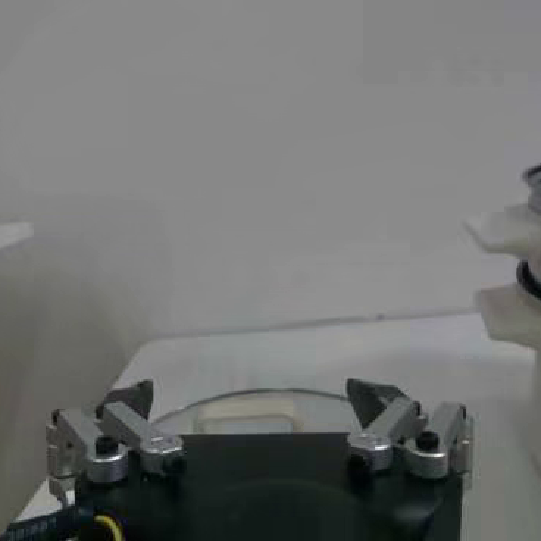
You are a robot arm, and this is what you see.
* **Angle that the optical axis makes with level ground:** 16 degrees
